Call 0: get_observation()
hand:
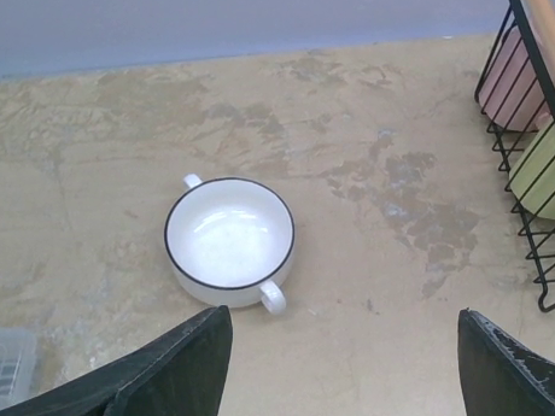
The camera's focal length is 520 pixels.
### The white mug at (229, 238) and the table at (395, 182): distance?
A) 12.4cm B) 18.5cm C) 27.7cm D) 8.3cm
B

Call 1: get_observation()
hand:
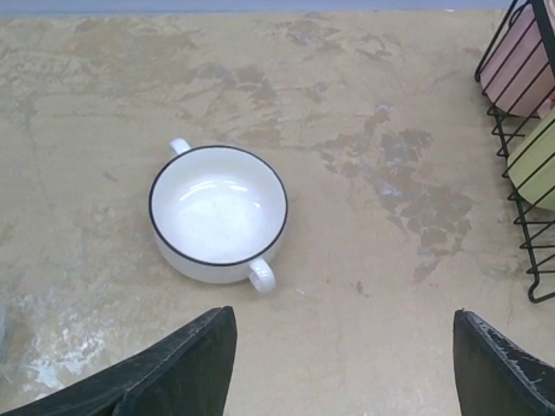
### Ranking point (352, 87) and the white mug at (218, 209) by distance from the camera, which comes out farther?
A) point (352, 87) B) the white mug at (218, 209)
A

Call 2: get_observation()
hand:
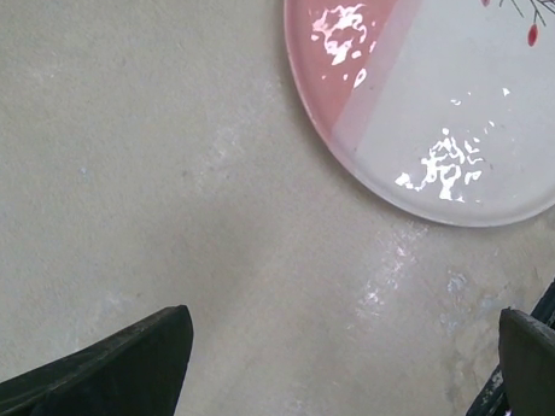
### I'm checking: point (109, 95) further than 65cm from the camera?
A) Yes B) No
B

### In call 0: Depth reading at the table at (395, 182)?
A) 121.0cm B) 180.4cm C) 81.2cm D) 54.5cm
D

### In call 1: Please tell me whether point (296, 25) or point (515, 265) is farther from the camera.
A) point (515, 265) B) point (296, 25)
B

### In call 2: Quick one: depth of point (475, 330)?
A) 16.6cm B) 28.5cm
B

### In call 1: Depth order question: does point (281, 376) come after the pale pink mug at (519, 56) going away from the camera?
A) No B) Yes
A

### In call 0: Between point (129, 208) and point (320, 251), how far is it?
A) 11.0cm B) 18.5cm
B

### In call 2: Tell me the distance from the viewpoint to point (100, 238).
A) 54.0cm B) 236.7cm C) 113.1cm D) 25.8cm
D

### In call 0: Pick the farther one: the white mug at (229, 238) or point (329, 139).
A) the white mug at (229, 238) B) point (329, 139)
B

